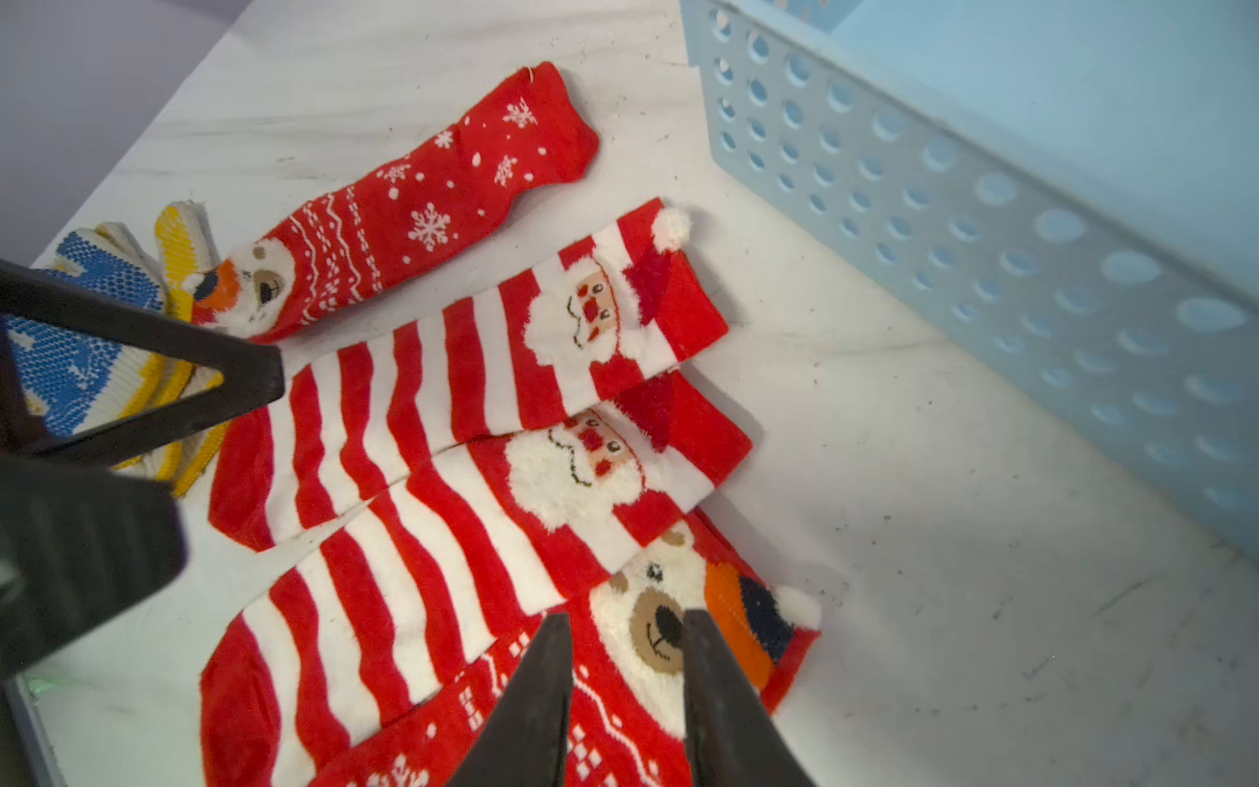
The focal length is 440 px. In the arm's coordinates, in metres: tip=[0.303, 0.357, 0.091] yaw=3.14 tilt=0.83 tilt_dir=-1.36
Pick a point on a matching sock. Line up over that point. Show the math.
Matching sock: pixel (522, 515)
Spot straight below the gripper: (666, 605)
Error right in the picture: about -0.054 m
Error up in the picture: about 0.029 m
Picture right, in the arm's axes = (cos(yaw), sin(yaw)) = (cos(3.14), sin(3.14)) = (-1.000, 0.002)
Picture up, in the arm's axes = (-sin(yaw), cos(yaw)) = (-0.002, -1.000)
Move = error right * picture right + error up * picture up = -0.054 * (-1.000, 0.002) + 0.029 * (-0.002, -1.000) = (0.054, -0.029) m
Target = tip + move = (0.303, 0.357) + (0.054, -0.029) = (0.357, 0.328) m
Length of the move = sqrt(0.054^2 + (-0.029)^2) = 0.061 m
Already lined up (within 0.02 m)? 0.061 >= 0.02, so no
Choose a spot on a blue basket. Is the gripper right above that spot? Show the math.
Blue basket: pixel (1086, 304)
Spot straight below the gripper: (666, 605)
Error right in the picture: about 0.115 m
Error up in the picture: about 0.071 m
Picture right, in the arm's axes = (cos(yaw), sin(yaw)) = (cos(3.14), sin(3.14)) = (-1.000, 0.002)
Picture up, in the arm's axes = (-sin(yaw), cos(yaw)) = (-0.002, -1.000)
Move = error right * picture right + error up * picture up = 0.115 * (-1.000, 0.002) + 0.071 * (-0.002, -1.000) = (-0.115, -0.071) m
Target = tip + move = (0.303, 0.357) + (-0.115, -0.071) = (0.188, 0.286) m
Length of the move = sqrt((-0.115)^2 + (-0.071)^2) = 0.135 m
Lined up (within 0.02 m)? 0.135 >= 0.02, so no
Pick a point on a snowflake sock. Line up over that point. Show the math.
Snowflake sock: pixel (387, 227)
Spot straight below the gripper: (666, 605)
Error right in the picture: about -0.146 m
Error up in the picture: about 0.170 m
Picture right, in the arm's axes = (cos(yaw), sin(yaw)) = (cos(3.14), sin(3.14)) = (-1.000, 0.002)
Picture up, in the arm's axes = (-sin(yaw), cos(yaw)) = (-0.002, -1.000)
Move = error right * picture right + error up * picture up = -0.146 * (-1.000, 0.002) + 0.170 * (-0.002, -1.000) = (0.146, -0.170) m
Target = tip + move = (0.303, 0.357) + (0.146, -0.170) = (0.449, 0.187) m
Length of the move = sqrt(0.146^2 + (-0.170)^2) = 0.224 m
Already lined up (within 0.02 m)? 0.224 >= 0.02, so no
